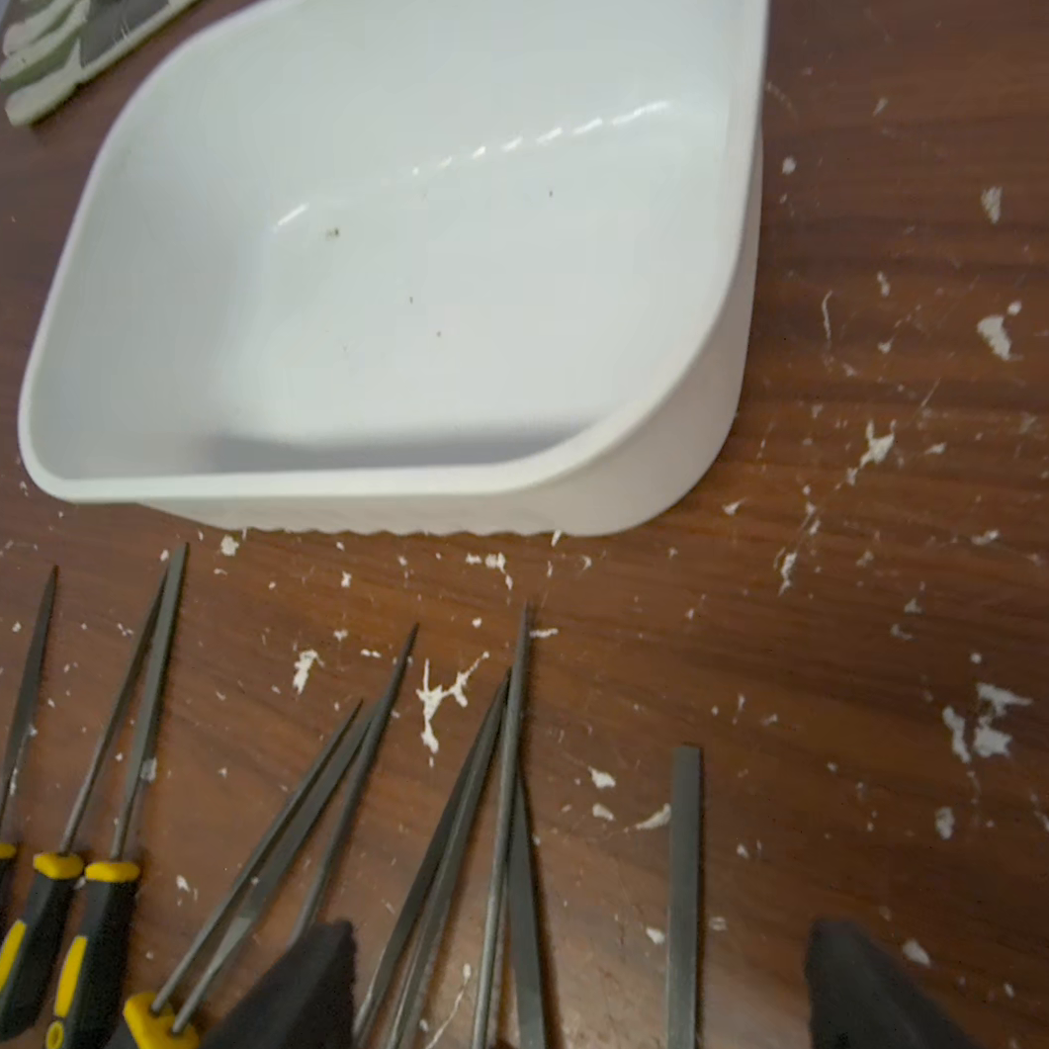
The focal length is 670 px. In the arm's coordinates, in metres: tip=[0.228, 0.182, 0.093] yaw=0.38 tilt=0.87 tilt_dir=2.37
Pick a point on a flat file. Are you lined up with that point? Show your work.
Flat file: pixel (685, 915)
Spot straight below the gripper: (694, 903)
Error right in the image ≈ -0.002 m
Error up in the image ≈ -0.002 m
Image right, in the arm's axes = (cos(yaw), sin(yaw)) = (cos(0.38), sin(0.38)) = (0.929, 0.371)
Image up, in the arm's axes = (-sin(yaw), cos(yaw)) = (-0.371, 0.929)
Move = error right × image right + error up × image up = -0.002 × (0.929, 0.371) + (-0.002) × (-0.371, 0.929) = (-0.001, -0.003) m
Goal = tip + move = (0.228, 0.182) + (-0.001, -0.003) = (0.227, 0.179) m
Length of the move = √((-0.001)² + (-0.003)²) = 0.003 m
Lined up (within 0.02 m)? 0.003 < 0.02, so yes
